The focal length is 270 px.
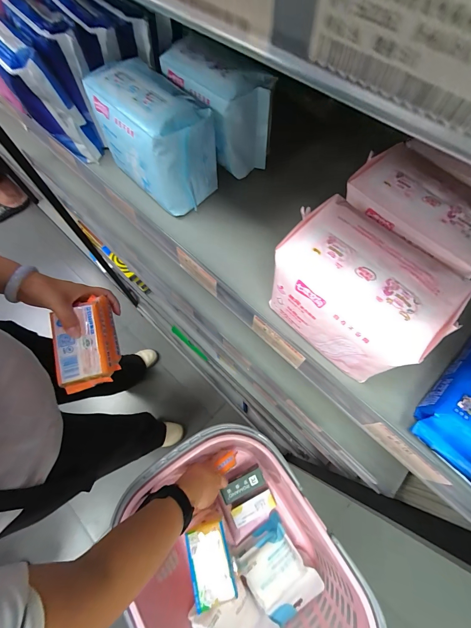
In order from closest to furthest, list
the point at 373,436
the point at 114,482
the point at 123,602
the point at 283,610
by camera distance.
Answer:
the point at 373,436
the point at 123,602
the point at 283,610
the point at 114,482

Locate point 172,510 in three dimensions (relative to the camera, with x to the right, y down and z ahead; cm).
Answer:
(-8.8, 27.5, 37.8)

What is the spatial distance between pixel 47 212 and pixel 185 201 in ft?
5.206

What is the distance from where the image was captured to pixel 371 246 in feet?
0.550

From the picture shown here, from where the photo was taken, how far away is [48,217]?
4.839 ft

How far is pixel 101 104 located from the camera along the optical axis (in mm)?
243

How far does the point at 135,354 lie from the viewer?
1201 millimetres

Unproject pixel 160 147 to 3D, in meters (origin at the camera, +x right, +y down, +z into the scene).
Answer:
(-0.061, -0.135, 0.219)

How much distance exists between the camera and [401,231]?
18.7cm

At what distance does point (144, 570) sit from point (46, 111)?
488mm

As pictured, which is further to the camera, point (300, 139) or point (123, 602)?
point (300, 139)

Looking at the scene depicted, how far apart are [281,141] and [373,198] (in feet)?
0.665

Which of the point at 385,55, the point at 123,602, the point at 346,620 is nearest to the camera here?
the point at 385,55

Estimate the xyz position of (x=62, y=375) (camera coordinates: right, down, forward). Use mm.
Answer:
(-237, 85, 371)

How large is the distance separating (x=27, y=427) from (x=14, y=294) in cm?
18.6

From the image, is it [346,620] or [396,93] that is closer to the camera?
[396,93]

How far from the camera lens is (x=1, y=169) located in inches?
52.90

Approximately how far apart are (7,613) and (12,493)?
200 millimetres

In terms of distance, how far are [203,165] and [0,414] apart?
37.2cm

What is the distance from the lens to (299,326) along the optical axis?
0.205m

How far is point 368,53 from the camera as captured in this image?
2.46 inches

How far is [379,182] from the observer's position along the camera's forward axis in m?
0.197

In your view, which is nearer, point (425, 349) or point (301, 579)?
point (425, 349)
